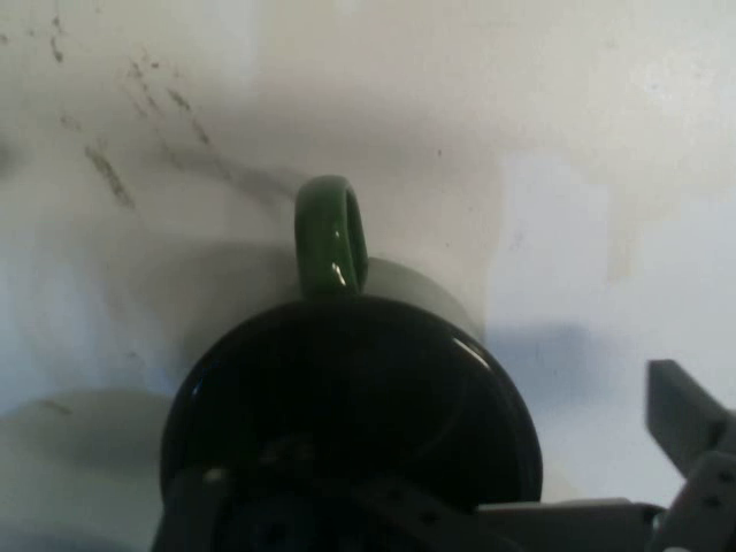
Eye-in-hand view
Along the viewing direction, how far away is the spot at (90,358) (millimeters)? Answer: The spot at (90,358) appears at a camera distance of 246 millimeters.
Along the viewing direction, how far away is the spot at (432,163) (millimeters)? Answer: The spot at (432,163) appears at a camera distance of 227 millimeters.
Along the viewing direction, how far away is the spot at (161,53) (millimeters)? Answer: The spot at (161,53) appears at a camera distance of 223 millimeters.
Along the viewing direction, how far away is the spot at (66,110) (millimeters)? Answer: The spot at (66,110) appears at a camera distance of 228 millimeters.
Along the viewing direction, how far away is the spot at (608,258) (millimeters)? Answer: The spot at (608,258) appears at a camera distance of 231 millimeters.
